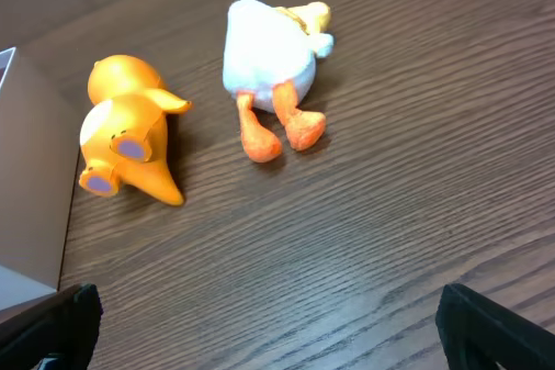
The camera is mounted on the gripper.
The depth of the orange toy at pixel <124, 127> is 238 mm.
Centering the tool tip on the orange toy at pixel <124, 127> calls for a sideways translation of 94 mm to the left.
